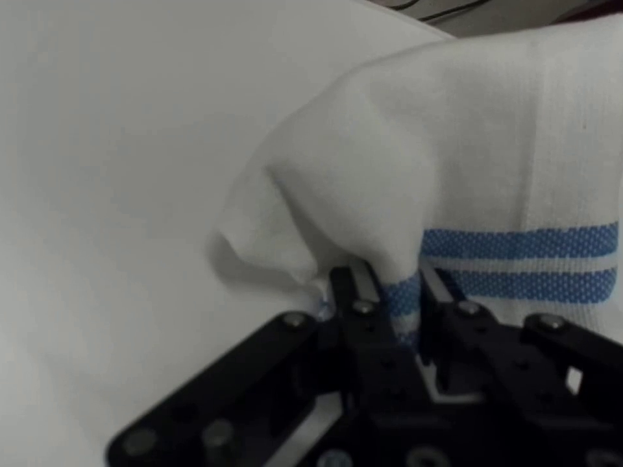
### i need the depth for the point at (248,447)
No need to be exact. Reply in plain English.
The point at (248,447) sits about 9 centimeters away.

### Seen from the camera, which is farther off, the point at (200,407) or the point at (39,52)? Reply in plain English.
It's the point at (39,52).

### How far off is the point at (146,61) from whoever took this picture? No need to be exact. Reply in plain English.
17 centimeters or so.

